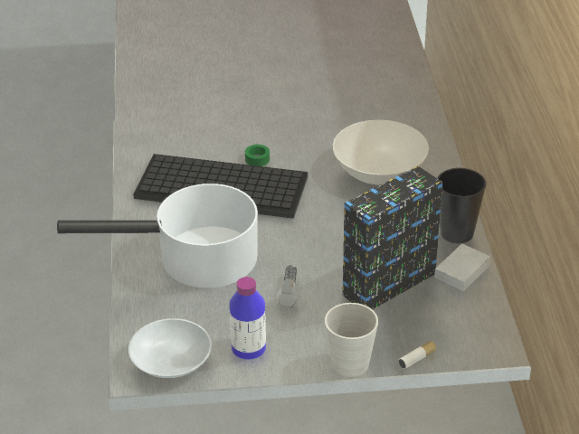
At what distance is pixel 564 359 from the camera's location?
2.49 m

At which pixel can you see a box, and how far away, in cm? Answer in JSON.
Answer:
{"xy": [391, 238], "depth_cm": 213.0}

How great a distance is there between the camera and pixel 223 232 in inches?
92.69

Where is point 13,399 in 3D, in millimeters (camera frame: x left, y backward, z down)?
(610, -2931, 402)

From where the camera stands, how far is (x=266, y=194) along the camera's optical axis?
2420 mm

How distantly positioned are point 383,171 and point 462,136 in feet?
2.77

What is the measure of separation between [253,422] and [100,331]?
1.529 ft

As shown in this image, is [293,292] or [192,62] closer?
[293,292]

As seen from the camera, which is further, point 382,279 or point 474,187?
point 474,187

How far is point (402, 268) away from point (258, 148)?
477mm

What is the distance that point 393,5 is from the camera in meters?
3.00

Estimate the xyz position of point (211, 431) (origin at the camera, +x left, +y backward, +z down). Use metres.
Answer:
(0.168, -2.849, 0.461)

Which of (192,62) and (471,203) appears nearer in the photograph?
(471,203)

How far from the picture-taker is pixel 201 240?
2.34 m

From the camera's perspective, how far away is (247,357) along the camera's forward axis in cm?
210.5

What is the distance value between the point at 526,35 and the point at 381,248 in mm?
711

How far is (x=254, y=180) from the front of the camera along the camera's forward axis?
2455 millimetres

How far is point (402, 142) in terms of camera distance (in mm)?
2528
